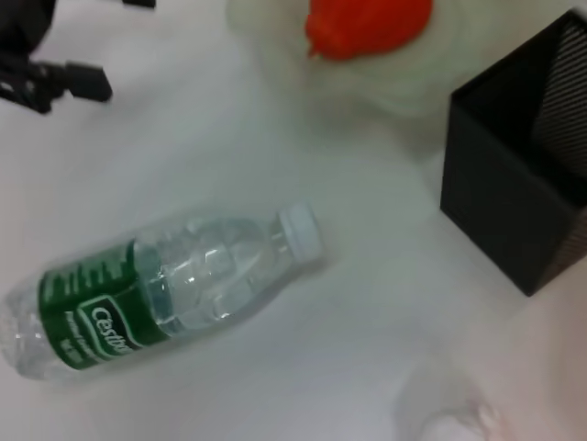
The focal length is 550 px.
camera-to-surface at column 360, row 191 distance:
0.350 m
the surface at column 331, row 314 depth from viewpoint:
0.318 m
farthest of the surface at column 557, row 233 and the surface at column 322, row 332:
the surface at column 322, row 332
the surface at column 430, row 240 depth value:
0.327 m
